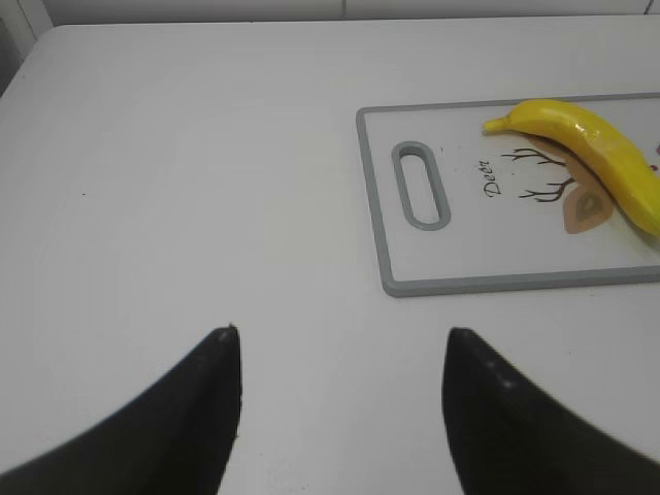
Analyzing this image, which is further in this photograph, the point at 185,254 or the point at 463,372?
the point at 185,254

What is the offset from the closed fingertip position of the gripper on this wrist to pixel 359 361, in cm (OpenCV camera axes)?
(1.6, 5.8, 23.6)

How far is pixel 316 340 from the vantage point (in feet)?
1.202

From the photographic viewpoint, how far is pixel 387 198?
1.472 ft

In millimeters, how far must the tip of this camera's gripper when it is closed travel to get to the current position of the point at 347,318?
260

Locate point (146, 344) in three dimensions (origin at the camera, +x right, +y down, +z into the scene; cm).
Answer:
(-13.3, 8.0, 36.4)

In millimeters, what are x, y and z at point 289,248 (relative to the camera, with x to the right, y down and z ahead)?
(-36, 13, 420)

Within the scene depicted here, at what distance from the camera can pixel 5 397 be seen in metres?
0.339

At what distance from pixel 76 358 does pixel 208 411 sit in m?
0.301

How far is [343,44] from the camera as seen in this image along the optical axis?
61.5cm

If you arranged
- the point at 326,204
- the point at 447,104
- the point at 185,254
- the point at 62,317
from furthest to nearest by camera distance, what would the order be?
the point at 447,104 > the point at 326,204 > the point at 185,254 > the point at 62,317

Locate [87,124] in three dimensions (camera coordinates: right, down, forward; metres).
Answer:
(-0.252, -0.111, 0.523)

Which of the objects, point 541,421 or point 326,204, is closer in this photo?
point 541,421

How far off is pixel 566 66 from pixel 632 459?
59.8 centimetres

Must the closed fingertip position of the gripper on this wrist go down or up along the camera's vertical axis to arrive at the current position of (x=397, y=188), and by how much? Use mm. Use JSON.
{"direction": "up", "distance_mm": 73}

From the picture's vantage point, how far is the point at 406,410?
0.334 meters

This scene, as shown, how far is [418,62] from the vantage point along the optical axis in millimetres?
591

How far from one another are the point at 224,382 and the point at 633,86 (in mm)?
598

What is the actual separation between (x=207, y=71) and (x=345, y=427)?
429 millimetres

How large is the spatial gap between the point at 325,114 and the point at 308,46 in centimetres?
13.3

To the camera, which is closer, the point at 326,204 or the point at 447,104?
the point at 326,204

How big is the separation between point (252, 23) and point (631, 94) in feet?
1.472

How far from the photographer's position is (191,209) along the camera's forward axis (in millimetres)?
447

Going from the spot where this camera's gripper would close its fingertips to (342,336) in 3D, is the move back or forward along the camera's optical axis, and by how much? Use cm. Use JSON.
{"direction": "forward", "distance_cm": 24.8}

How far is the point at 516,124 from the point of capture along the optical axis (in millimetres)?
488

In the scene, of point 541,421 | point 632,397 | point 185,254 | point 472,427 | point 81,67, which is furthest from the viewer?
point 81,67

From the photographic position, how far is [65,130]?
51.8 cm
